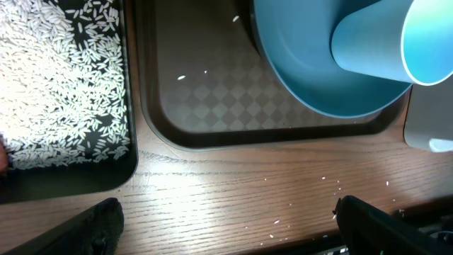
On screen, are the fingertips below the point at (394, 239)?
No.
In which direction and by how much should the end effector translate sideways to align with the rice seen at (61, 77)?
Left by 0.128 metres.
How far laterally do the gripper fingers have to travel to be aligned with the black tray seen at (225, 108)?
Left by 0.002 metres.
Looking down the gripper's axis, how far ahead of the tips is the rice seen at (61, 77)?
Roughly 0.105 metres.
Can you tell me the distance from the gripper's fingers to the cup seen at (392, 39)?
Roughly 0.169 metres.
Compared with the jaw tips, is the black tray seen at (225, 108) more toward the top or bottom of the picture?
Top.
